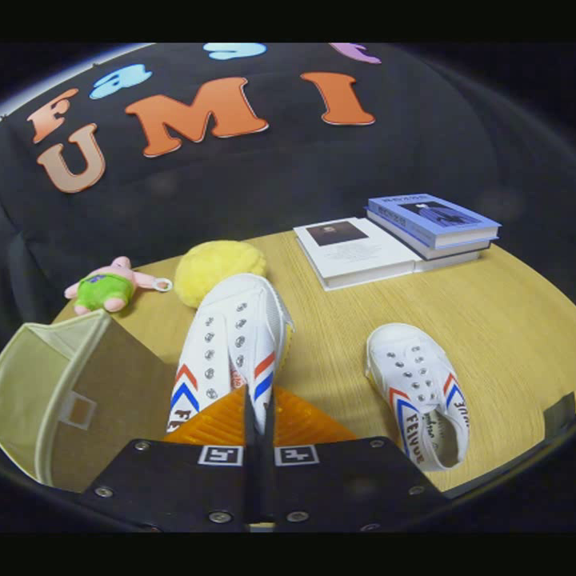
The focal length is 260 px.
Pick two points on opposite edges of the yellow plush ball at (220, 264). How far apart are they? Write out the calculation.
Physical size: about 15.1 cm
Endpoints: (175, 286), (256, 248)
Apparent size = sqrt((256 - 175)^2 + (286 - 248)^2) = 89 px
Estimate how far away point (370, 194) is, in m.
0.719
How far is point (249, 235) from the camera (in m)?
0.799
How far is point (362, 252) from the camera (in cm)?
45.2
